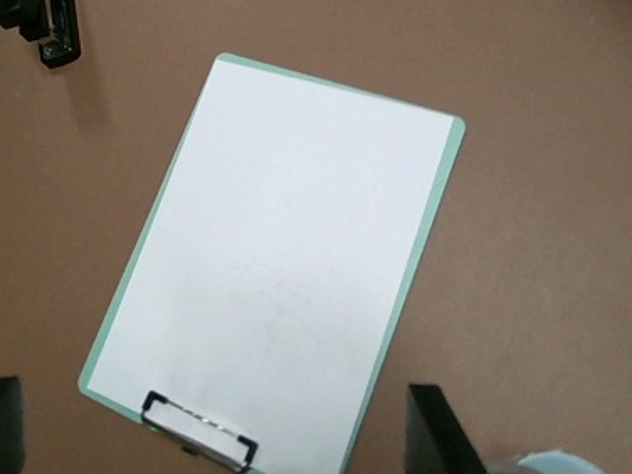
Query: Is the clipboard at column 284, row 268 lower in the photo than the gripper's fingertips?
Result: no
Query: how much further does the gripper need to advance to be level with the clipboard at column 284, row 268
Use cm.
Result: 33.7 cm
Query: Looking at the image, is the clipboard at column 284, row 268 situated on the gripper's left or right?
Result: right
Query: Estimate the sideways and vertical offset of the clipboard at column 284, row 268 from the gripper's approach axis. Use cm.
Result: right by 3.1 cm, down by 6.3 cm
